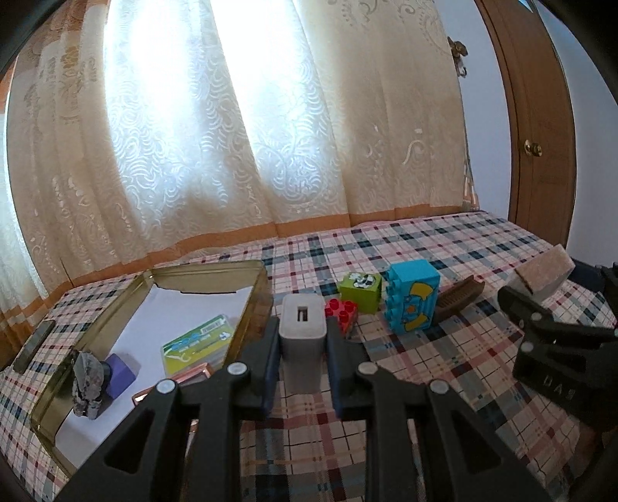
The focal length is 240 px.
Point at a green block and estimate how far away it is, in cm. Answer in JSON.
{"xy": [359, 292], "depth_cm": 23.5}
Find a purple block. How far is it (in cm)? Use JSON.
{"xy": [120, 373], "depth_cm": 16.2}
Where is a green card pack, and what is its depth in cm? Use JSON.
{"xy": [199, 342], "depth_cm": 18.7}
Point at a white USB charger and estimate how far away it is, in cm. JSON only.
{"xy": [301, 328], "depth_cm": 10.8}
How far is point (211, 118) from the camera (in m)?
0.321
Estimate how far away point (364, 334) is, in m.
0.217
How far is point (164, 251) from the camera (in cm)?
43.4
